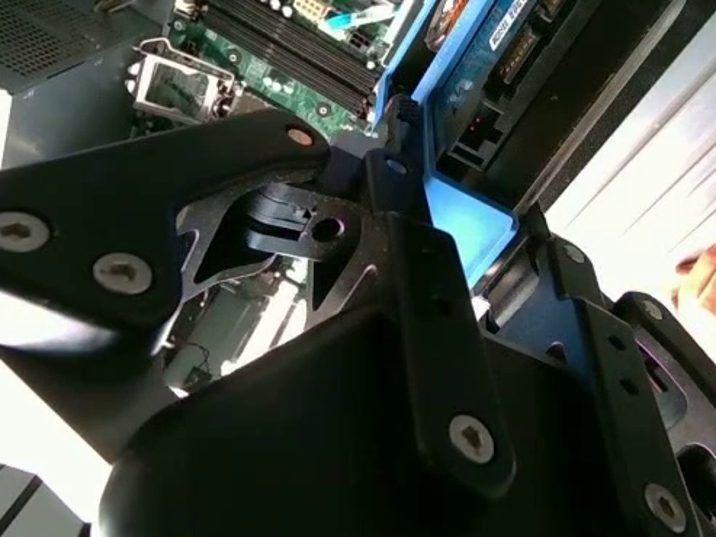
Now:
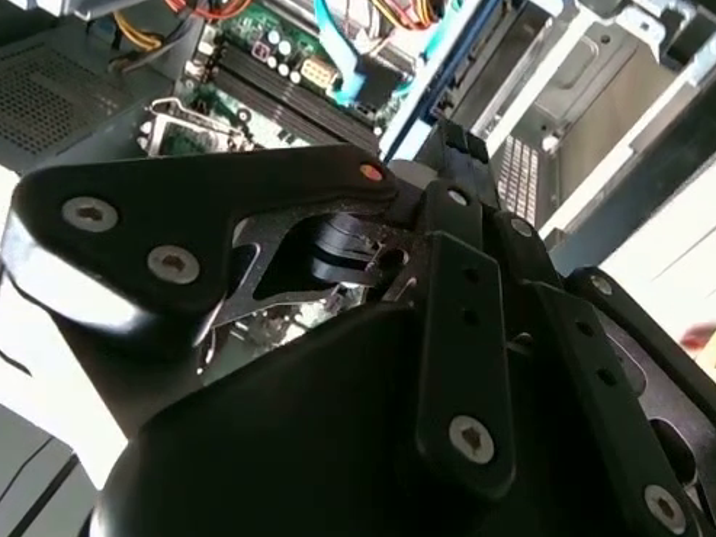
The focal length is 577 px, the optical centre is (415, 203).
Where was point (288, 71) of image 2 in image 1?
[280, 6]
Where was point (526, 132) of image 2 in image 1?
hidden
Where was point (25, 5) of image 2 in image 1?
out of view
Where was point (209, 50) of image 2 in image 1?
out of view
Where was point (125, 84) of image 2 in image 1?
[111, 24]
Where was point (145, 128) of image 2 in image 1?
[133, 69]
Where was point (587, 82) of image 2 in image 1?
hidden
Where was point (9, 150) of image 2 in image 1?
out of view
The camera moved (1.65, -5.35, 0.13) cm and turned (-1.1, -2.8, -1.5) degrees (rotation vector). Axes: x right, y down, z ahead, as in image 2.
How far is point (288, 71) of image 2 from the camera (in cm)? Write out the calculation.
Match in image 1: (280, 6)
Lens distortion: small
Without the rotation = (280, 6) rotated by (1.1, 2.8, 1.5) degrees = (314, -8)
Shift in y = -8 - 71 = -79 px
Pixels from centre = -8 - 203 = -211 px
Depth = (focal length * move down - pixels from centre * move ahead) / shift = (577 * (-5.35) - (-211) * 0.13) / (-79) = (-3086.95 - (-27.43)) / (-79) = -3059.52 / (-79) = 38.7 cm
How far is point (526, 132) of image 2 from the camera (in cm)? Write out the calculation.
Match in image 1: hidden, so can't triangulate
Depth: about 39.3 cm
